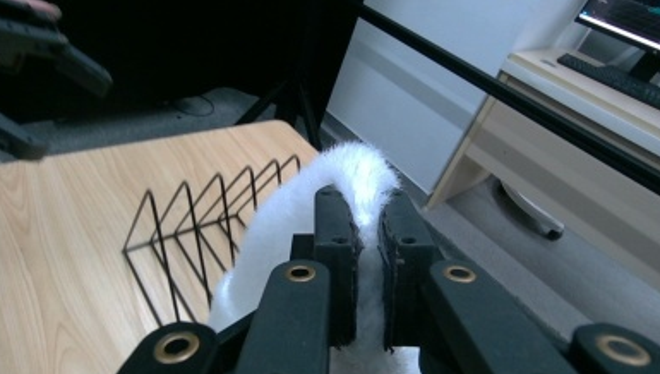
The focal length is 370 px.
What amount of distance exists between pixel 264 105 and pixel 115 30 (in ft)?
2.05

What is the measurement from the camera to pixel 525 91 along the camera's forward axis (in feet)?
4.23

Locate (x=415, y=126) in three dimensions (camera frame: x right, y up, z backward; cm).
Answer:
(37.4, 26.6, -163.2)

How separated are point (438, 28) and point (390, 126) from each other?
0.47 m

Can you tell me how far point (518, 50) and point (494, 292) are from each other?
1.48 meters

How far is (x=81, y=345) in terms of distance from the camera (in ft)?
1.19

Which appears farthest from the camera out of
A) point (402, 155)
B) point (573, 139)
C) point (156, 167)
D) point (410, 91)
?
point (402, 155)

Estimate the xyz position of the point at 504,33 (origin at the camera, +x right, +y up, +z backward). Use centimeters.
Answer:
(59.2, 52.0, -126.4)

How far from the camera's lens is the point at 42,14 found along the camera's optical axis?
0.953 feet

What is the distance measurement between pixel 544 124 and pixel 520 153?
415 millimetres

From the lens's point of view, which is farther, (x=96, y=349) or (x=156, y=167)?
(x=156, y=167)

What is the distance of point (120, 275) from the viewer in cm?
43.1

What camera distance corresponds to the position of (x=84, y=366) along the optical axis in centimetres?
34.9

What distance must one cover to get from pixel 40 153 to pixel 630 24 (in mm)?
1772

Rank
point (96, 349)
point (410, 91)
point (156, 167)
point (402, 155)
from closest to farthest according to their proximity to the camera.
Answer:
point (96, 349) < point (156, 167) < point (410, 91) < point (402, 155)

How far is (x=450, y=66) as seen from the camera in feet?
3.72

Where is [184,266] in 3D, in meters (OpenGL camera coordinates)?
(-0.182, -0.100, -0.462)

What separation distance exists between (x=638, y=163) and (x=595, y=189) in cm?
40.7

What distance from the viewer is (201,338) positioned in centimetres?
5.5

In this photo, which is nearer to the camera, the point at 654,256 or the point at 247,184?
the point at 247,184

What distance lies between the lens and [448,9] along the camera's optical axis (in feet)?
4.51

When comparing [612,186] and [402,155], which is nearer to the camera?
[612,186]

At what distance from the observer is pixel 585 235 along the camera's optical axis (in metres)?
1.29
